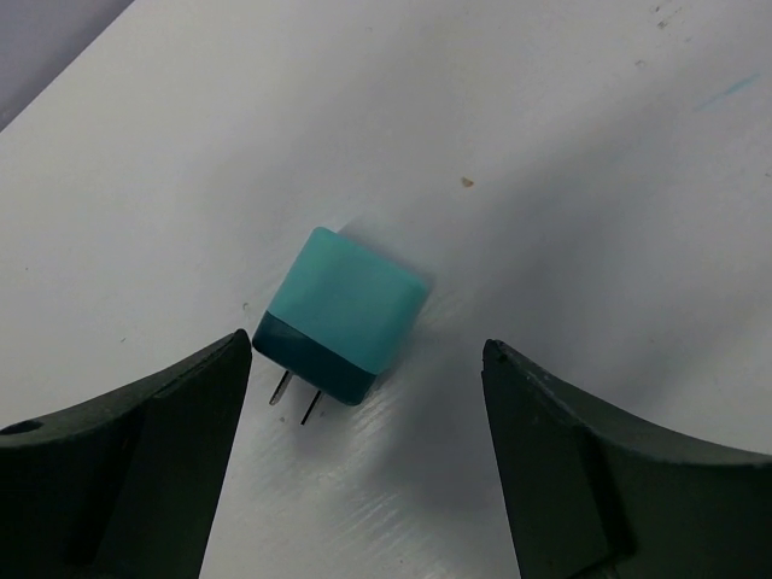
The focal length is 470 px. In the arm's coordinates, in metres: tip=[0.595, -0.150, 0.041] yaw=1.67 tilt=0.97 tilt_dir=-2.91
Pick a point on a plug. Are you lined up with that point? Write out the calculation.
Plug: at (339, 319)
Where the gripper would land if lowered vertically: (365, 348)
Offset right in the picture ~ -0.007 m
Offset up in the picture ~ 0.009 m
Picture right, in the arm's axes = (cos(yaw), sin(yaw)) = (cos(1.67), sin(1.67)) = (-0.099, 0.995)
Picture up, in the arm's axes = (-sin(yaw), cos(yaw)) = (-0.995, -0.099)
Move = offset right * picture right + offset up * picture up = -0.007 * (-0.099, 0.995) + 0.009 * (-0.995, -0.099) = (-0.008, -0.008) m
Target = tip + move = (0.595, -0.150) + (-0.008, -0.008) = (0.587, -0.158) m
Distance to move = sqrt((-0.008)**2 + (-0.008)**2) = 0.011 m
Lined up (within 0.02 m)? 0.011 < 0.02, so yes
